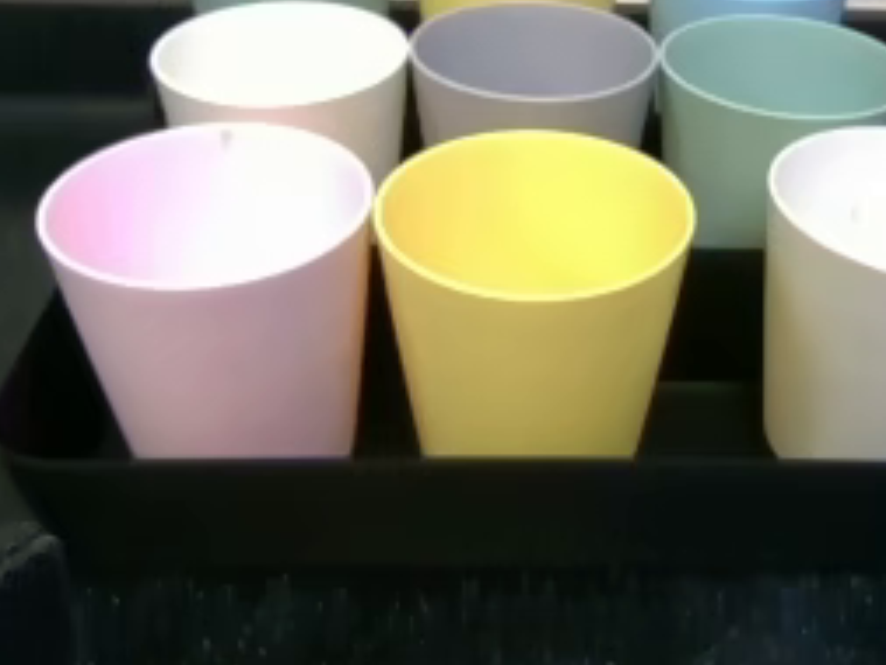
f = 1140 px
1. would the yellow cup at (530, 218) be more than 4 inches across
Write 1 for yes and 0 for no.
0
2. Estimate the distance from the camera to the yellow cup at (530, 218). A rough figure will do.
Approx. 12 inches
